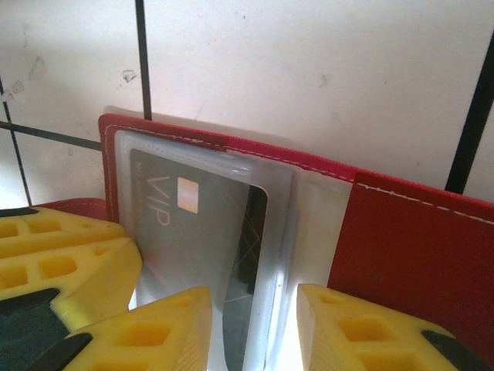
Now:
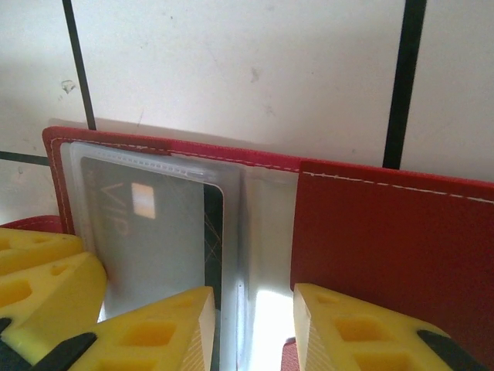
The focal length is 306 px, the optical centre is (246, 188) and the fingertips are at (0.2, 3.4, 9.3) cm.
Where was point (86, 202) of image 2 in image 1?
[131, 191]
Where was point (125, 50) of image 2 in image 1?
[191, 45]
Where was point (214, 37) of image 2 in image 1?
[287, 40]
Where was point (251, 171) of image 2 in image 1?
[305, 174]
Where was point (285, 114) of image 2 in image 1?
[351, 120]
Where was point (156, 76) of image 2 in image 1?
[220, 73]
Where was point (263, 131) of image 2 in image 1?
[325, 136]
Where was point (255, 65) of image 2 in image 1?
[325, 70]
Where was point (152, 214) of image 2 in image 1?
[195, 208]
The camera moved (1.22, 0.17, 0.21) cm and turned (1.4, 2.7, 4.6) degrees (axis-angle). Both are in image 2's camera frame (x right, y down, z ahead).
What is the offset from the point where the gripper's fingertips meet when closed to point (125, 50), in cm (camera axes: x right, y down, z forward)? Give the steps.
Match in image 1: (191, 45)
Lens distortion: small
Corrected for the turn = (191, 45) rotated by (-1.4, -2.7, -4.6) degrees = (166, 58)
Parallax in x = 166 - 125 = 41 px
Pixels from centre = 166 - 246 = -80 px
Depth = (focal length * move right - pixels from centre * move ahead) / parallax = (306 * 1.22 - (-80) * 0.21) / 41 = (373.32 - (-16.8)) / 41 = 390.12 / 41 = 9.5 cm
Right of the camera = (x - centre x) * depth / focal length = (125 - 246) * 9.5 / 306 = -3.8 cm
Down from the camera = (y - centre y) * depth / focal length = (50 - 188) * 9.5 / 306 = -4.3 cm
Offset = (right, down, depth) - fingertips = (-3.8, -4.3, 9.5) - (0.2, 3.4, 9.3) = (-4.0, -7.7, 0.2) cm
Is that point where the fingertips would close? no
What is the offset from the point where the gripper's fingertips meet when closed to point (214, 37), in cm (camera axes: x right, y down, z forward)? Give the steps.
Match in image 1: (287, 40)
Lens distortion: small
Corrected for the turn = (287, 40) rotated by (-1.4, -2.7, -4.6) degrees = (261, 48)
Parallax in x = 261 - 214 = 47 px
Pixels from centre = 261 - 246 = 15 px
Depth = (focal length * move right - pixels from centre * move ahead) / parallax = (306 * 1.22 - 15 * 0.21) / 47 = (373.32 - 3.15) / 47 = 370.17 / 47 = 7.9 cm
Right of the camera = (x - centre x) * depth / focal length = (214 - 246) * 7.9 / 306 = -0.8 cm
Down from the camera = (y - centre y) * depth / focal length = (37 - 188) * 7.9 / 306 = -3.9 cm
Offset = (right, down, depth) - fingertips = (-0.8, -3.9, 7.9) - (0.2, 3.4, 9.3) = (-1.0, -7.3, -1.4) cm
Is that point where the fingertips would close? no
